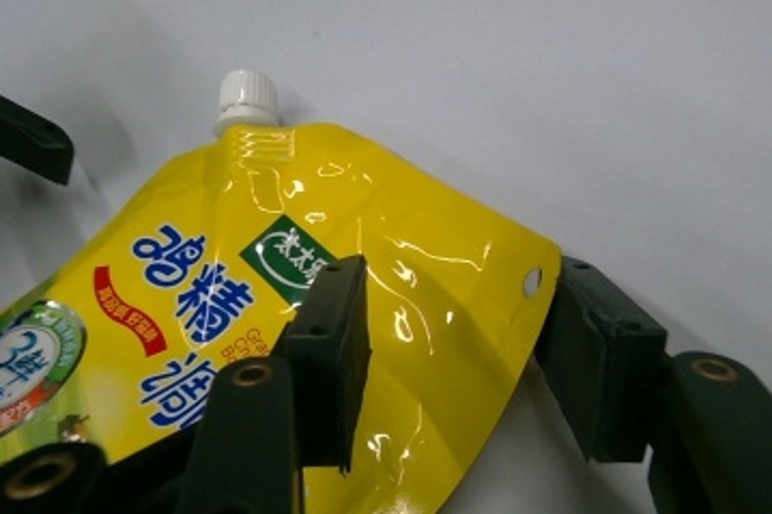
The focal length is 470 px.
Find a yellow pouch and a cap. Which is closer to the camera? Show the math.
Yellow pouch: pixel (89, 366), depth ≈ 13.4 cm
Cap: pixel (246, 87), depth ≈ 15.9 cm
Comparison: 13.4 < 15.9
Closer to the camera: yellow pouch
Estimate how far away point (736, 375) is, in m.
0.07
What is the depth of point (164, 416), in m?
0.12
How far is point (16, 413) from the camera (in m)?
0.13
